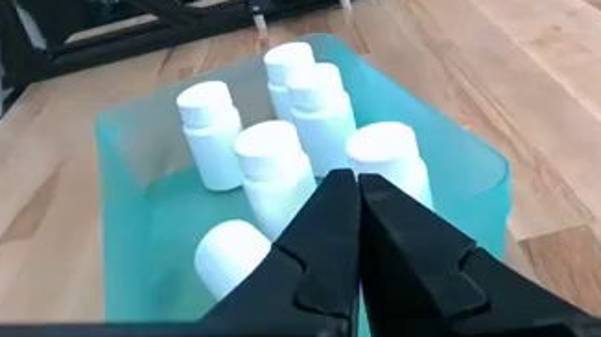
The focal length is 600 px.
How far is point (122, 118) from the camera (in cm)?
42.8
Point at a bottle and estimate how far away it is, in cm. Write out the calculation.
Pixel: (212, 126)
Edges: (197, 86), (235, 187)
Span in pixels = sqrt((235 - 197)**2 + (187 - 86)**2) = 108 px
Physical span ~ 7.7 cm
Depth = focal length * physical span / span in pixels = 600 * 7.7 / 108 = 42.8 cm
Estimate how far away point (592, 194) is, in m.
0.329
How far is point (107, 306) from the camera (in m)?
0.245
